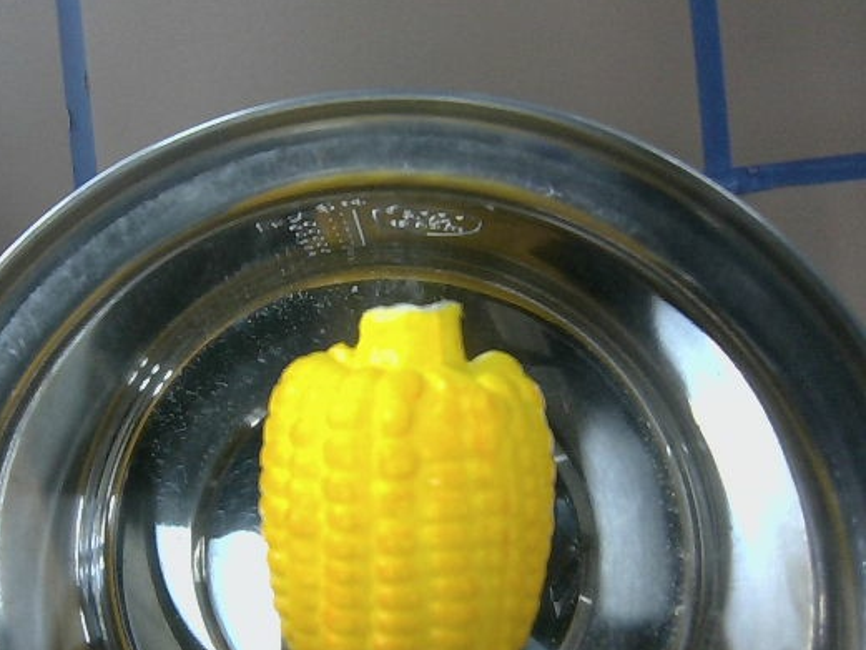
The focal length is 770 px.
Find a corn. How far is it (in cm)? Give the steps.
Location: (409, 472)
Opposite edges: (270, 545), (549, 545)
Apparent span = 549 - 270 = 279 px
Real span ≈ 5.1 cm
Distance = focal length * real span / apparent span = 770 * 5.1 / 279 = 14.1 cm
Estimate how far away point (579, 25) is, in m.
0.292
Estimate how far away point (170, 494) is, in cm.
25.4
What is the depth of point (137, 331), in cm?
20.8
